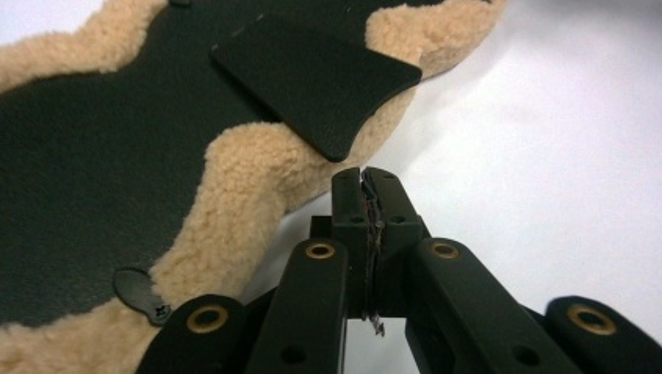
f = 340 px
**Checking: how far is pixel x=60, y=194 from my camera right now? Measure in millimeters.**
Pixel x=60, y=194 sits about 101 mm away.

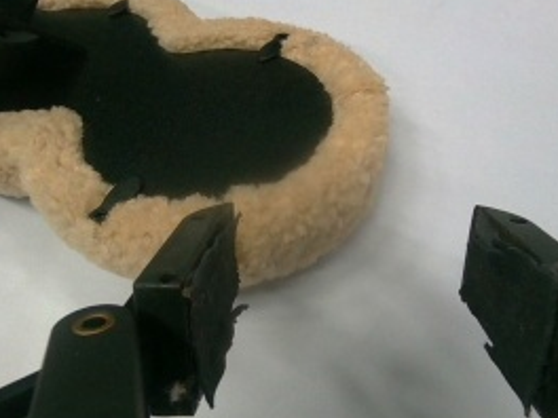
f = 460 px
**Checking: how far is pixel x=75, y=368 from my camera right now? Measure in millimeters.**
Pixel x=75, y=368 sits about 59 mm away.

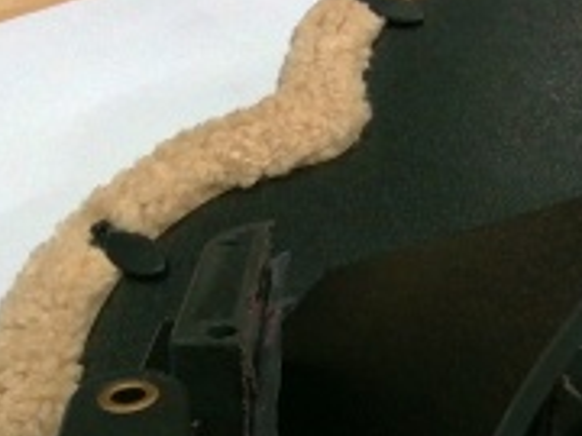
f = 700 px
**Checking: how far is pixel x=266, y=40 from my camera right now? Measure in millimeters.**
Pixel x=266, y=40 sits about 366 mm away.

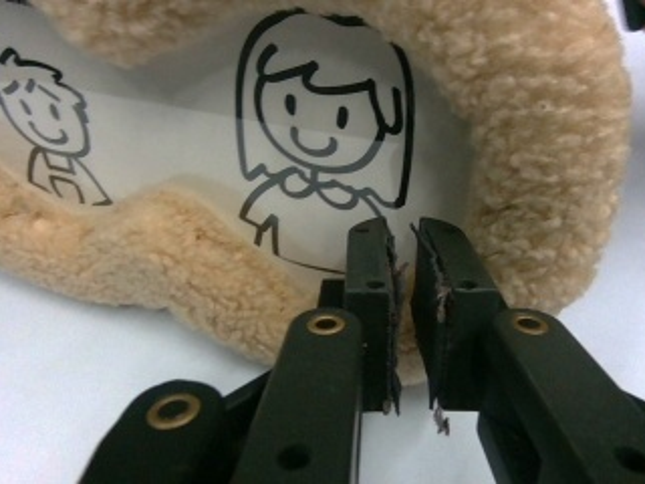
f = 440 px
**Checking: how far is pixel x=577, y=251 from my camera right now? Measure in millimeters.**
Pixel x=577, y=251 sits about 82 mm away.

